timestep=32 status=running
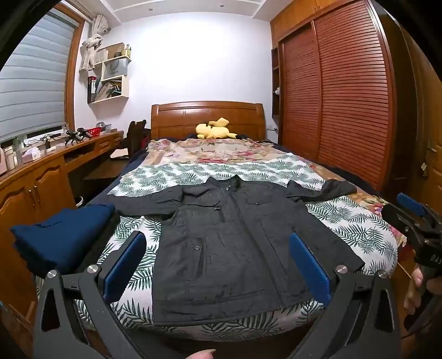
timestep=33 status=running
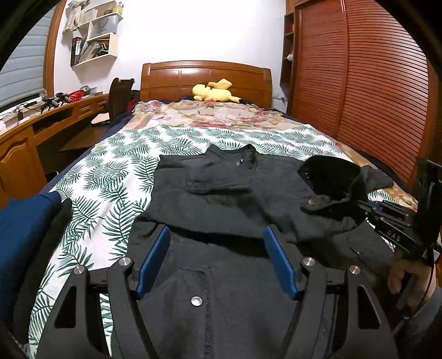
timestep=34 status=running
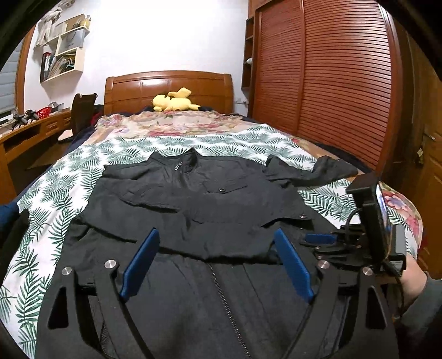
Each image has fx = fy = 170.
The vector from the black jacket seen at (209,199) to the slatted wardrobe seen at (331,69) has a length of 98.5 centimetres.
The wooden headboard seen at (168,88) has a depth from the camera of 147.7 centimetres.
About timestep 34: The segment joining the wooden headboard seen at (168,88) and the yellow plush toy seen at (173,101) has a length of 24.7 centimetres.
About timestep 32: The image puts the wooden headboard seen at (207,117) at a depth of 190.0 centimetres.
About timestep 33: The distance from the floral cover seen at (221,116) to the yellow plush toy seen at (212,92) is 41.4 centimetres.
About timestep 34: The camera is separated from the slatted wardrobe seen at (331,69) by 61.8 centimetres.
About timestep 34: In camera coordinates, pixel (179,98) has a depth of 144.2 centimetres.
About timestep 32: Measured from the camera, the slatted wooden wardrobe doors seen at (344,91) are 74.8 centimetres away.
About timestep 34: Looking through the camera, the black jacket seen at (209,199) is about 36.5 centimetres away.
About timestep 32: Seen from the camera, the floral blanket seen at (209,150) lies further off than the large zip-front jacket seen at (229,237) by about 113.6 centimetres.
